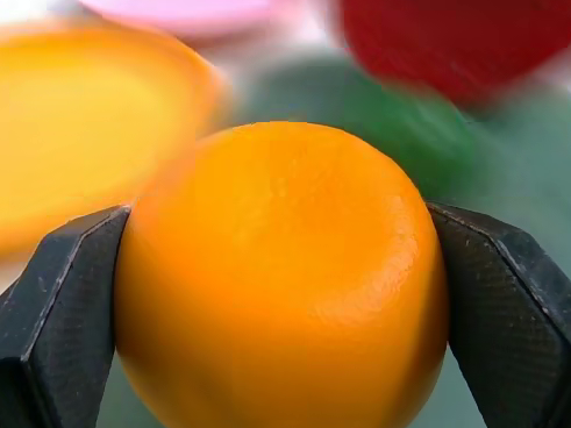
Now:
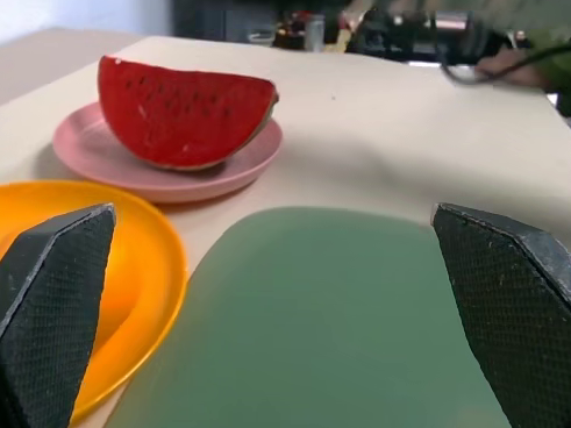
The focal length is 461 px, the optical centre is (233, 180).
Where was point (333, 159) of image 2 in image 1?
hidden
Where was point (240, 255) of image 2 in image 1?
[270, 94]
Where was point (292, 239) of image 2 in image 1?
[323, 81]
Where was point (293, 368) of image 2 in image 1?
hidden
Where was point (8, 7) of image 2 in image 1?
out of view
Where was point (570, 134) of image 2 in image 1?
out of view
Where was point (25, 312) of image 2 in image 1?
on the gripper
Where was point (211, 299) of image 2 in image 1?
hidden
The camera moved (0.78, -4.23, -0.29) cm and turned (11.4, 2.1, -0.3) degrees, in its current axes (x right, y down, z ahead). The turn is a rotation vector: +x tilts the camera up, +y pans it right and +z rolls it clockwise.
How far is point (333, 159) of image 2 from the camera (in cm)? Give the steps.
Same point in image 1: hidden, so can't triangulate
Estimated depth ≈ 40.3 cm
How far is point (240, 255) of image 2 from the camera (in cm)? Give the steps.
Same point in image 1: (270, 94)
Lens distortion: small
Without the rotation = (270, 94) rotated by (-11.4, -2.1, 0.3) degrees = (253, 187)
Shift in y = 187 − 255 = -68 px
Pixels from centre = 187 − 180 = 7 px
Depth = (focal length × move down − pixels from centre × move ahead) / shift = (461 × (-4.23) − 7 × (-0.29)) / (-68) = (-1950.03 − (-2.03)) / (-68) = -1948 / (-68) = 28.6 cm
